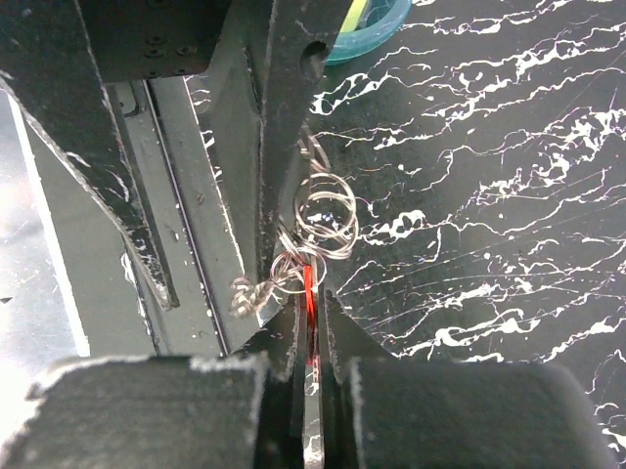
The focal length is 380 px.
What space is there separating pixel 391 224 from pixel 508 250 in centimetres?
13.6

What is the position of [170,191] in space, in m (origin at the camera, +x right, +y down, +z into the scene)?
(-0.149, -0.048, 0.389)

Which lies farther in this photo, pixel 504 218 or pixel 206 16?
pixel 504 218

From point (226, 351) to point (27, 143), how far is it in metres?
0.42

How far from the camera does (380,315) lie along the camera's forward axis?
0.40 meters

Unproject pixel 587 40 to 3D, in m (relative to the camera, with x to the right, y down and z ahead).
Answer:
(0.333, -0.244, 0.467)

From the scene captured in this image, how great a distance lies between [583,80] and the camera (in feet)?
1.51

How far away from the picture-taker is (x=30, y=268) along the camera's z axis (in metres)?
0.37

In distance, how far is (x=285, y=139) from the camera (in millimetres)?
104

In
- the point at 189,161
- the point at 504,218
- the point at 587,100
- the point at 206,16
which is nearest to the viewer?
the point at 206,16

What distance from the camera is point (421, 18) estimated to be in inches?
17.52

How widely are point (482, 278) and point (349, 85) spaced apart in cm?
25.9

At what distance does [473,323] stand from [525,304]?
0.213 ft

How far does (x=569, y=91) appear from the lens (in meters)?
0.46

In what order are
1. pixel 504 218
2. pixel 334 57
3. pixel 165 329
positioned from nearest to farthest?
1. pixel 334 57
2. pixel 165 329
3. pixel 504 218

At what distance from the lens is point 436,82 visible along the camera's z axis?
438 millimetres

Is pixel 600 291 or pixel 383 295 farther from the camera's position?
pixel 600 291

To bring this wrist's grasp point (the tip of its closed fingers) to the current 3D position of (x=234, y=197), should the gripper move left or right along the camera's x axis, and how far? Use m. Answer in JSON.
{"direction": "left", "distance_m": 0.026}

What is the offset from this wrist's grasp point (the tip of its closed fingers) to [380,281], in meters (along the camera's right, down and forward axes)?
(0.069, 0.026, 0.256)

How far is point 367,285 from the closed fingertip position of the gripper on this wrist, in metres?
0.26

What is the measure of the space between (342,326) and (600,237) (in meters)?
0.47

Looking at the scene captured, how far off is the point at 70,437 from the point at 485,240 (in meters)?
0.44

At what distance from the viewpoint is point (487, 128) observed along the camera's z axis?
439mm

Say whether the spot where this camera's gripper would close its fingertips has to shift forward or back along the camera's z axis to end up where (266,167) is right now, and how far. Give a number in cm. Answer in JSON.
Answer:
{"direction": "back", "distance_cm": 4.3}

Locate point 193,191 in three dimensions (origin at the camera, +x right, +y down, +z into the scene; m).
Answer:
(-0.129, -0.050, 0.400)

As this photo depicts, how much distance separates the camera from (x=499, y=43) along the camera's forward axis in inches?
17.83

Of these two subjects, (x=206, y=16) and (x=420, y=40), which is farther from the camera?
(x=420, y=40)
